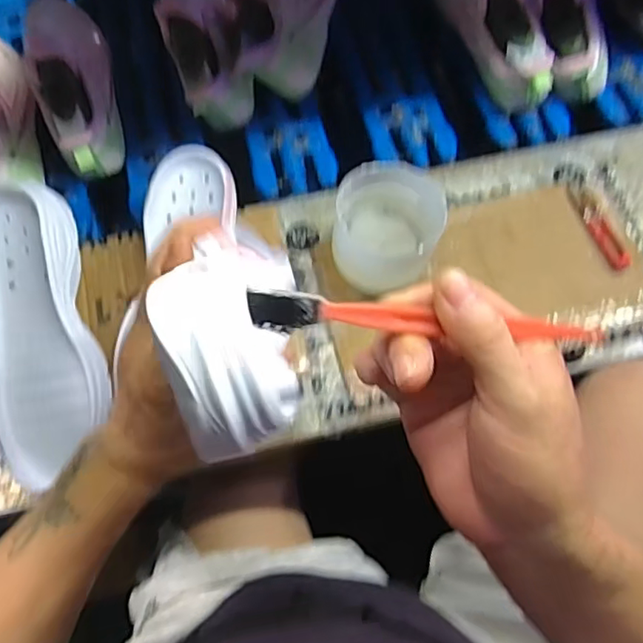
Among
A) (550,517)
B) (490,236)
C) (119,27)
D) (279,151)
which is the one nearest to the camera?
(550,517)

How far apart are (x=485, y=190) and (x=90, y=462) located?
0.45 m

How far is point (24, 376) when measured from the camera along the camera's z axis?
0.48 m

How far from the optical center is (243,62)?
598 mm

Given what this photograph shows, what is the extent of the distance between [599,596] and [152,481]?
0.820 ft

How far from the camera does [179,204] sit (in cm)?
54.7

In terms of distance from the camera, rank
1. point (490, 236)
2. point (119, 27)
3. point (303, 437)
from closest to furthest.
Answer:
point (303, 437)
point (490, 236)
point (119, 27)

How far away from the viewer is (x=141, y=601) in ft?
1.91

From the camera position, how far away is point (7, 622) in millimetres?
327

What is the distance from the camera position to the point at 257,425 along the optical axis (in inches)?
8.79

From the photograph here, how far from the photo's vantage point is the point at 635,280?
55.5 cm

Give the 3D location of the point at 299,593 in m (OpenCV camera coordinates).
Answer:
(-0.016, 0.188, 0.413)

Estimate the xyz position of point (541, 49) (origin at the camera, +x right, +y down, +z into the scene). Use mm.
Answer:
(228, -284, 585)

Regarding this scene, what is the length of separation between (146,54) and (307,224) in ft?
1.10

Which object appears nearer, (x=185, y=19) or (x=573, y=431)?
(x=573, y=431)

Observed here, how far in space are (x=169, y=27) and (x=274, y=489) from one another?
1.703 feet

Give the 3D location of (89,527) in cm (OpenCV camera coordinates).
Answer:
(-13.8, 12.2, 34.7)

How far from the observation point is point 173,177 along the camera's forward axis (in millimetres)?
545

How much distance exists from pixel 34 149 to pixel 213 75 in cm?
20.8

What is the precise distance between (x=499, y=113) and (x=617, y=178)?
150 mm

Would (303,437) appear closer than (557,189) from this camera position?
Yes

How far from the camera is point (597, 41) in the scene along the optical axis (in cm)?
62.4

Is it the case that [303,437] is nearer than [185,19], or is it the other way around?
[303,437]
